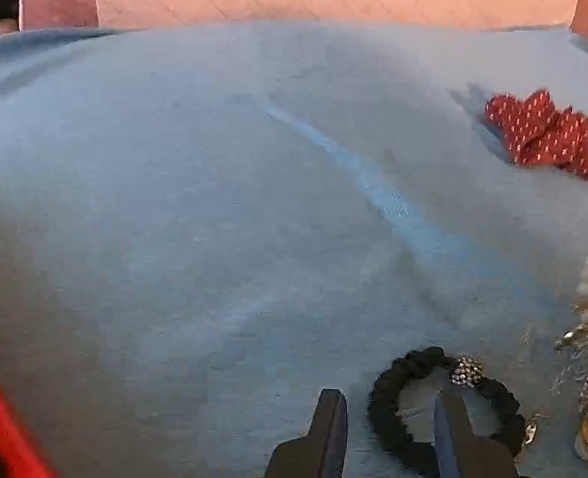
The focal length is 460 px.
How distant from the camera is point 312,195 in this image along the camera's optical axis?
0.230 m

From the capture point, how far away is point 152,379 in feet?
0.510

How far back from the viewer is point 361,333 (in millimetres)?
174

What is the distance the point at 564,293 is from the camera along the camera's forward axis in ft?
0.636

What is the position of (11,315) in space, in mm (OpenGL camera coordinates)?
(-126, -28, -169)

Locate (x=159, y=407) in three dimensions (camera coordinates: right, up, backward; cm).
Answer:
(-4.9, -5.7, -14.8)

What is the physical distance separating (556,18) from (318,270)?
0.573 m

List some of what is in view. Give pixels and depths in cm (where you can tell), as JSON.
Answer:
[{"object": "red dotted scrunchie", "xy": [548, 135], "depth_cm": 25.3}, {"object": "black braided bracelet", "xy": [388, 405]}]

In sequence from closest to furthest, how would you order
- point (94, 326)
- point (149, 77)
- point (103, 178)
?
point (94, 326)
point (103, 178)
point (149, 77)

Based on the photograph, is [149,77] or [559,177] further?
[149,77]

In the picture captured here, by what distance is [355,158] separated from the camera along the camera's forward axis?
256 mm

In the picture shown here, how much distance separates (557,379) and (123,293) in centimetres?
18.6

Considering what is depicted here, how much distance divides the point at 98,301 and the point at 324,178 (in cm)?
13.0

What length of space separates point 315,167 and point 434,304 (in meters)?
0.104

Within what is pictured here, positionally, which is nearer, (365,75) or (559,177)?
(559,177)

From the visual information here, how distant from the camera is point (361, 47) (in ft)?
1.274

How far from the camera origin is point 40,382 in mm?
149

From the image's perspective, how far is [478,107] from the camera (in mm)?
322
